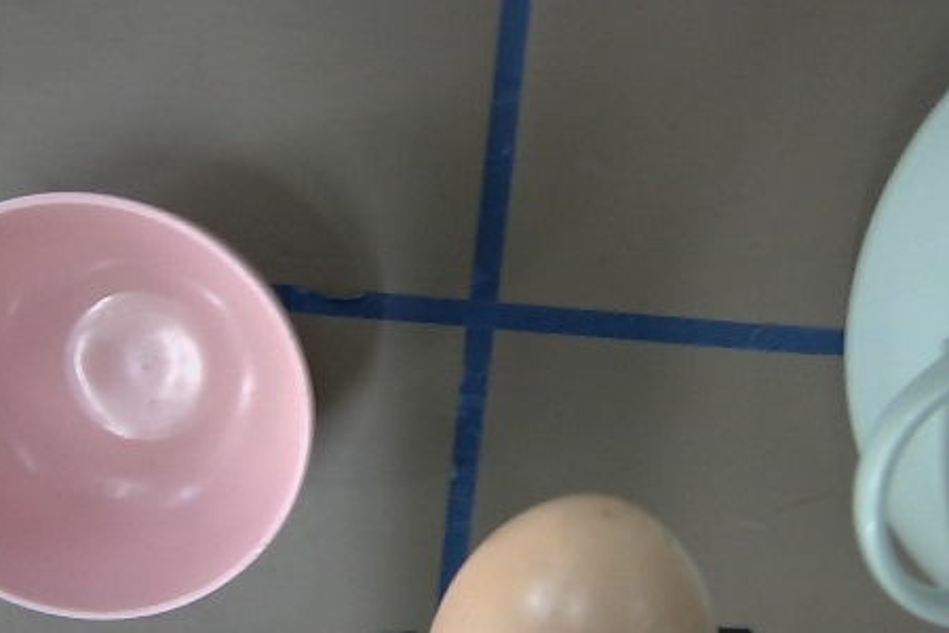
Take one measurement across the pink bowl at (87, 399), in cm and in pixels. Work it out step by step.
Actual span: about 13.2 cm
Edges: (85, 195), (85, 617)
Apparent span = 617 - 195 = 422 px
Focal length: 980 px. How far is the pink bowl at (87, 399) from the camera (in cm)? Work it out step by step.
Distance from the camera = focal length * actual span / apparent span = 980 * 13.2 / 422 = 30.7 cm
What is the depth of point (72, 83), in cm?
32.0
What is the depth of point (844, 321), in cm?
35.0
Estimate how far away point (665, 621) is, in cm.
13.7
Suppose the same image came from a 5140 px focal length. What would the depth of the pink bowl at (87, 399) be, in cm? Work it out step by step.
Distance from the camera = focal length * actual span / apparent span = 5140 * 13.2 / 422 = 160.8 cm
